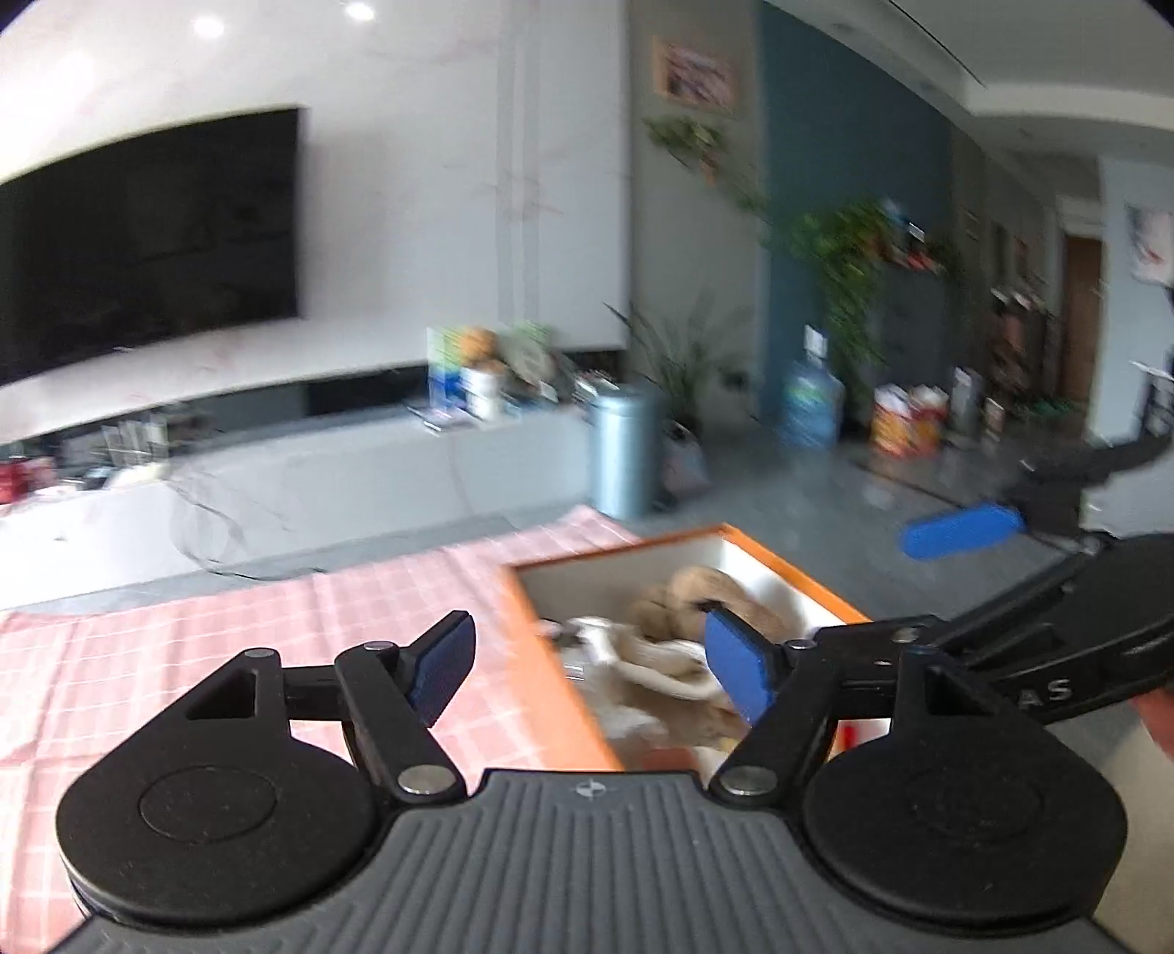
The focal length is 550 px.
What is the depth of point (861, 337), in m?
2.446
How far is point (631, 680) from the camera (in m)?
0.334
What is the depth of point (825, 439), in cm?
248.7
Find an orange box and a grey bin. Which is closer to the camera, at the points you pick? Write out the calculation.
Orange box: at (588, 584), depth ≈ 45.5 cm
Grey bin: at (629, 412), depth ≈ 166.7 cm
Depths: 45.5 < 166.7
Answer: orange box
